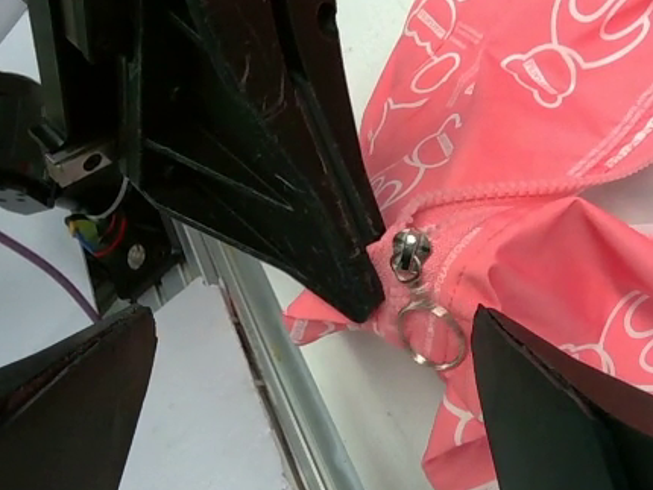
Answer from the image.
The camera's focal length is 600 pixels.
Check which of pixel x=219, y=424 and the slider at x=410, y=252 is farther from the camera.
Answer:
Pixel x=219, y=424.
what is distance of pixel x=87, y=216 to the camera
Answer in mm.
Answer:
Approximately 497 mm.
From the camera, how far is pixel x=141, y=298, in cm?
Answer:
Approximately 47 cm.
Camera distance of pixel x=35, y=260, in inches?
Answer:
Approximately 18 in.
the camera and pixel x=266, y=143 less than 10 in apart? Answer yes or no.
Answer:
Yes.
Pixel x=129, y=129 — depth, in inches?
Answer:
Approximately 7 in.
